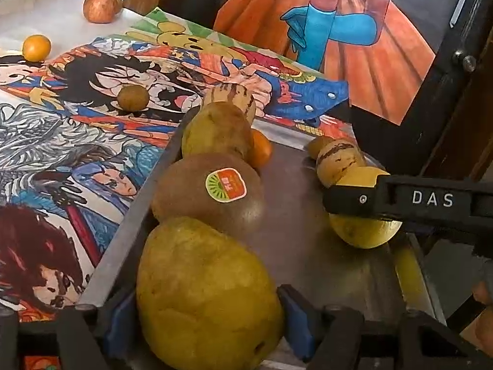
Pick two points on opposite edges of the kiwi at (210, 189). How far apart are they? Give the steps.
True size ≈ 5.7 cm
Opposite edges: (158, 176), (263, 203)
Size in the image = √((263 - 158)² + (203 - 176)²) = 108 px
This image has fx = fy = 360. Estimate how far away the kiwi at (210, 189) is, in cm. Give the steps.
Depth = focal length · true size / size in the image = 360 · 5.7 / 108 = 19.0 cm
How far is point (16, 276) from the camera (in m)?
0.141
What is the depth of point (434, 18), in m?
0.728
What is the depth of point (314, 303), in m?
0.193
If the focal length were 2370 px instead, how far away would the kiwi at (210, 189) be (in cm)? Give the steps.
Depth = focal length · true size / size in the image = 2370 · 5.7 / 108 = 125.1 cm
